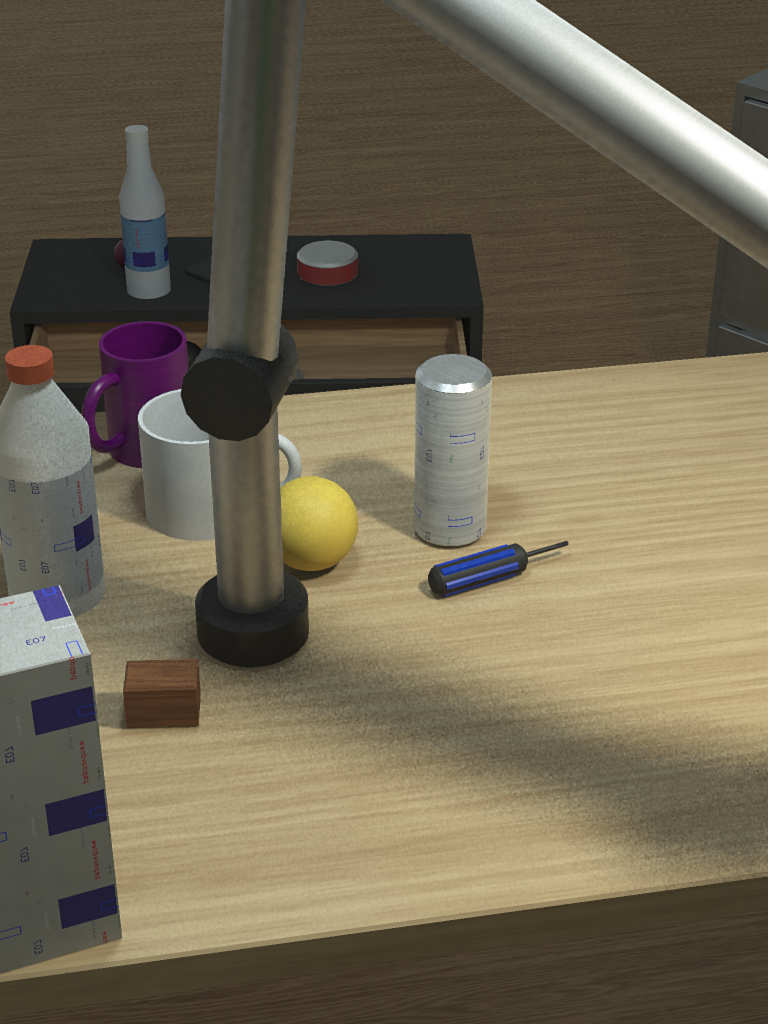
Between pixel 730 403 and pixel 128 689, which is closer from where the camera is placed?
pixel 128 689

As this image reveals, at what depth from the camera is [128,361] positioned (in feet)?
4.347

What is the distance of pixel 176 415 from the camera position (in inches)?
51.92

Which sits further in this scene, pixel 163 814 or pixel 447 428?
pixel 447 428

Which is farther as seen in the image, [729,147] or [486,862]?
[486,862]

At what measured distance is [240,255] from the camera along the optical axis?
1016 millimetres

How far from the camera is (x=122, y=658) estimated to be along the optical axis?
1172 millimetres

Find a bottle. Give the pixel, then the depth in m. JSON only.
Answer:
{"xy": [47, 486], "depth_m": 1.151}

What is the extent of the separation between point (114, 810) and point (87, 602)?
20.5 cm

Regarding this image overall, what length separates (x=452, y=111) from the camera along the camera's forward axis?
441.0cm

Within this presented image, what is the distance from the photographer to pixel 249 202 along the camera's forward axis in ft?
3.271

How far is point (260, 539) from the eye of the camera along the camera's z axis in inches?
44.34

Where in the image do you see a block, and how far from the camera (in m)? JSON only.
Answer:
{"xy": [162, 693], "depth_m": 1.097}

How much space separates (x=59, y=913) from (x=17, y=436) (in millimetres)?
336

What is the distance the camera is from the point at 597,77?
86.9cm

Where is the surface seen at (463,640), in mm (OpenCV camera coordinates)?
(53, 86, 1189)

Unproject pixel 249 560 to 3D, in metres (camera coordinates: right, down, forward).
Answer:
(-0.086, 0.031, 1.133)

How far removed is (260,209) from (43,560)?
31.4 centimetres

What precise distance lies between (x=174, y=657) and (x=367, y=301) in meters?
1.304
